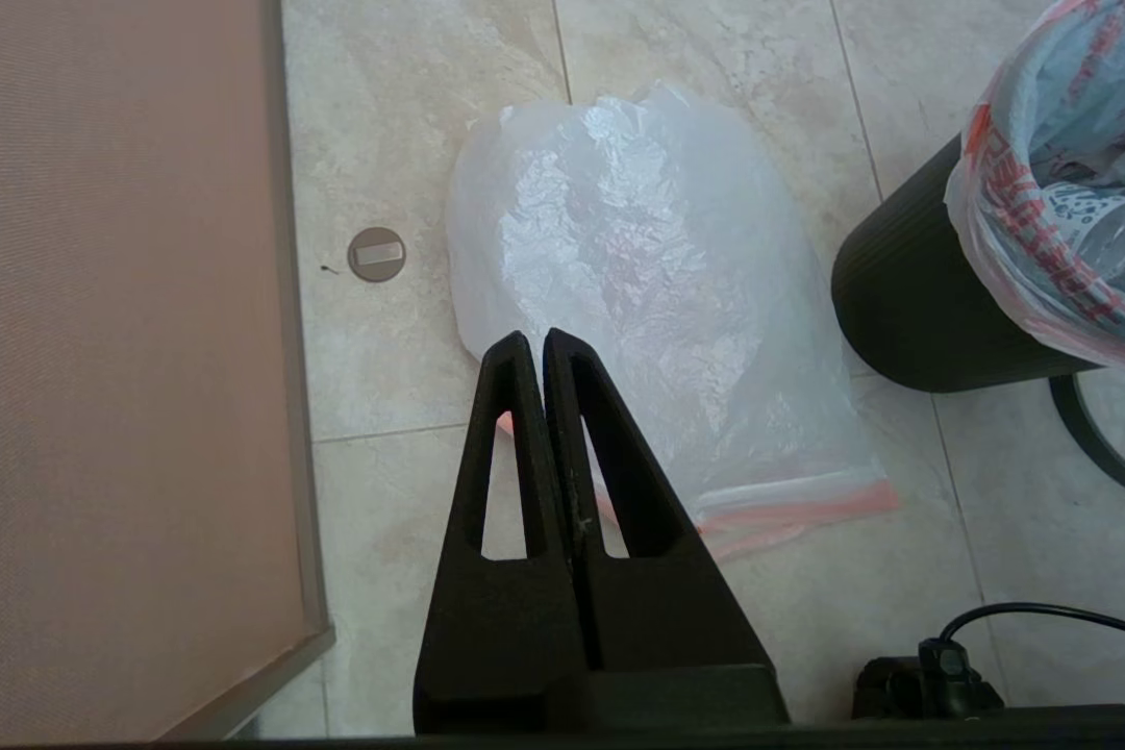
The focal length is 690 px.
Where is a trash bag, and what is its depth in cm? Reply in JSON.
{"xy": [627, 235], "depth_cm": 53.9}
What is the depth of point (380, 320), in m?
0.68
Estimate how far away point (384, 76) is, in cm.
74.5
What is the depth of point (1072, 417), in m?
0.65
